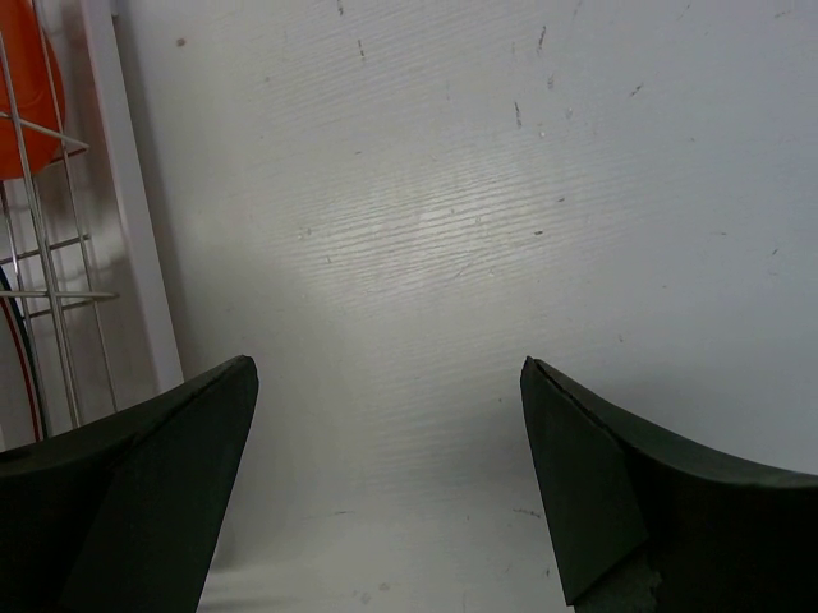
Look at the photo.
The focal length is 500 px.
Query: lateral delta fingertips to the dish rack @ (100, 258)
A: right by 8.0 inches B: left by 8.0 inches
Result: B
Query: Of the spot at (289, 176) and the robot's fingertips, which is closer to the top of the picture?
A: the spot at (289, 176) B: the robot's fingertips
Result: A
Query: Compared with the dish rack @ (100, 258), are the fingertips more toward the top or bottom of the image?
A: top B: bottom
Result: B
